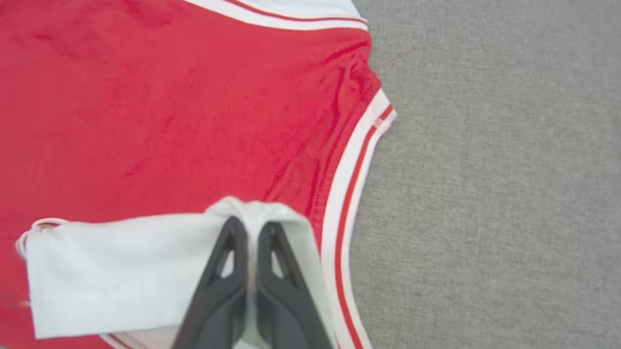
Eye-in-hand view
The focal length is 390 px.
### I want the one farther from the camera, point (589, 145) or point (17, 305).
Point (589, 145)

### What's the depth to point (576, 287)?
0.208m

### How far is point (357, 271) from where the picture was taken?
0.200m

